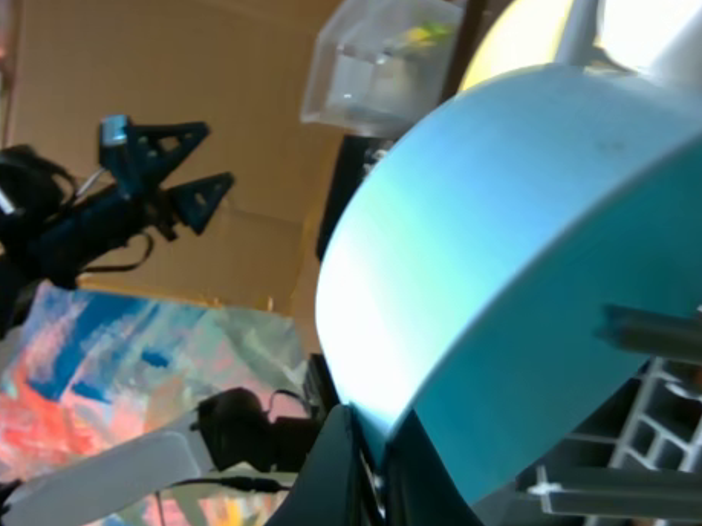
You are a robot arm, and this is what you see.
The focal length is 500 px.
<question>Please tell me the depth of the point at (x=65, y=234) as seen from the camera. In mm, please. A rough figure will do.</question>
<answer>482 millimetres</answer>
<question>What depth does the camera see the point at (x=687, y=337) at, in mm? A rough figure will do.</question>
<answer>137 millimetres</answer>
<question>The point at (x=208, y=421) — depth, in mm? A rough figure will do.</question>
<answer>531 millimetres</answer>
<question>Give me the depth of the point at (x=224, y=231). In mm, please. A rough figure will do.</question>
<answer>1046 millimetres</answer>
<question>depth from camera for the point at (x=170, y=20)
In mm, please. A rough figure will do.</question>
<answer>927 millimetres</answer>
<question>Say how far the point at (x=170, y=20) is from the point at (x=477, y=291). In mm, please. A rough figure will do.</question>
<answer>1031 millimetres</answer>
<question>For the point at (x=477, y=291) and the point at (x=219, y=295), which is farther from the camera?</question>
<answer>The point at (x=219, y=295)</answer>
